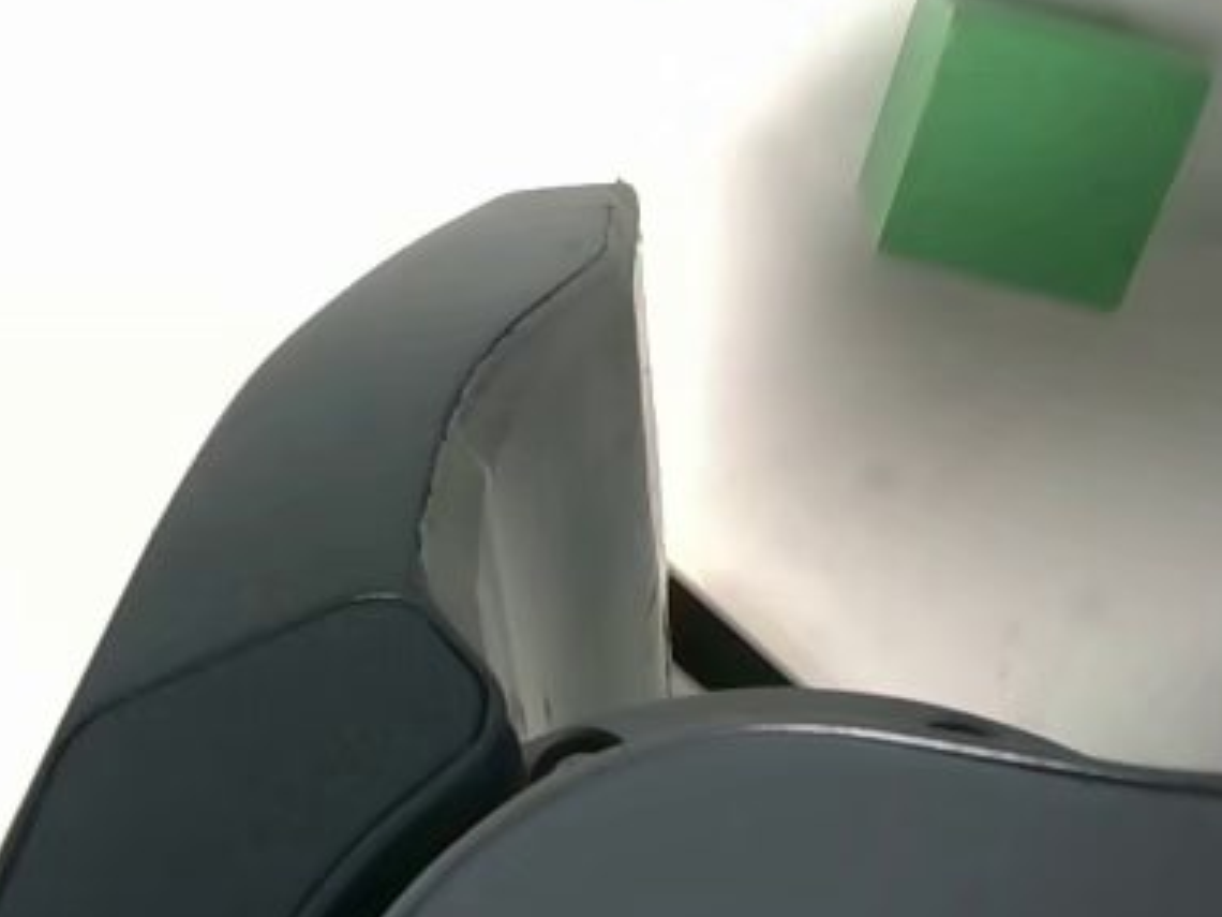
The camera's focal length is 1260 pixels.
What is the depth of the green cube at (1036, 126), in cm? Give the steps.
Actual size ≈ 4.3 cm
Opposite edges: (990, 280), (1071, 12)
Size in pixels = √((1071 - 990)² + (280 - 12)²) = 280 px
Distance = focal length × actual size / size in pixels = 1260 × 4.3 / 280 = 19.4 cm
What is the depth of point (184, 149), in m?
0.248
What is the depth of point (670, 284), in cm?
24.7
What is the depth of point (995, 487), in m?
0.256
